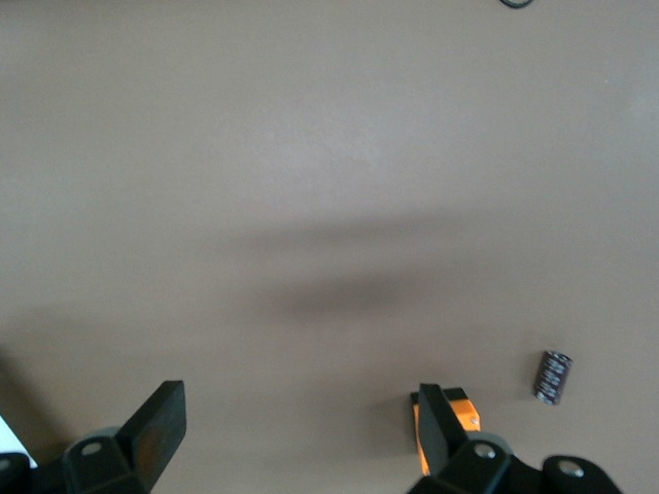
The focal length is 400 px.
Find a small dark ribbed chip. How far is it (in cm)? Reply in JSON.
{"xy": [555, 378], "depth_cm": 49.5}
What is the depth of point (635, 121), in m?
0.466
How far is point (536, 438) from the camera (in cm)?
53.8
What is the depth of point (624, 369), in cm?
51.8
